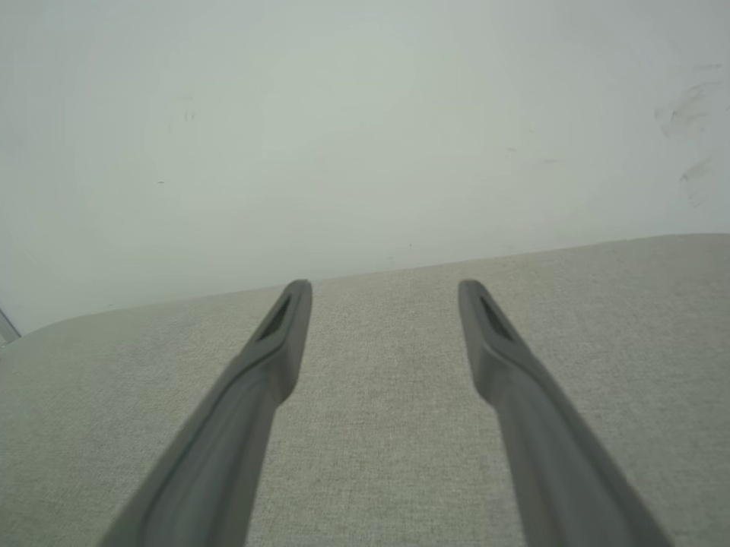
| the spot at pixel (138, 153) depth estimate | 652 millimeters |
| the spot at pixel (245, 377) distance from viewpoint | 77 millimeters |
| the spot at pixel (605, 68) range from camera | 475 millimeters |
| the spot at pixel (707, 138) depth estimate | 486 millimeters |
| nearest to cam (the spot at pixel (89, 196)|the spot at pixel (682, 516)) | the spot at pixel (682, 516) |
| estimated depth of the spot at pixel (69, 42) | 586 millimeters |
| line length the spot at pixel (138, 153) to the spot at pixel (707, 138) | 901 millimeters |
